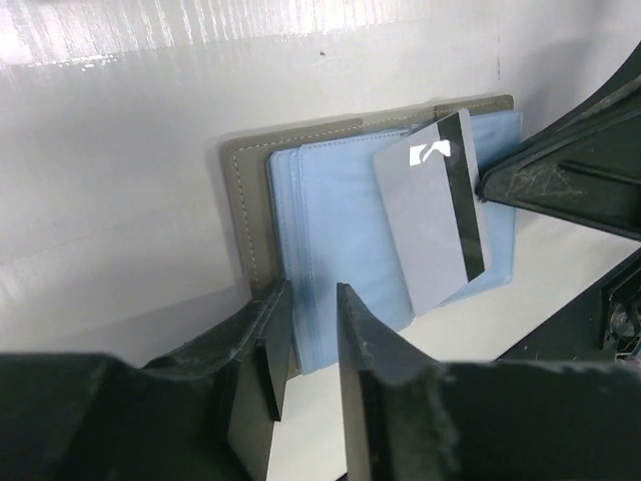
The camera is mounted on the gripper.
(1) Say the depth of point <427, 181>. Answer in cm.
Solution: Maybe 18 cm.
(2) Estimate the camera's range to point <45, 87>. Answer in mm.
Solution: 108 mm or so.
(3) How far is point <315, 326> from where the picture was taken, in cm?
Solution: Approximately 17 cm.
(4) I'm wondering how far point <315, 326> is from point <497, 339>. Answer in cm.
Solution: About 16 cm, straight-line.
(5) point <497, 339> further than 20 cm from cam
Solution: yes
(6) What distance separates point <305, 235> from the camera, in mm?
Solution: Looks like 155 mm.
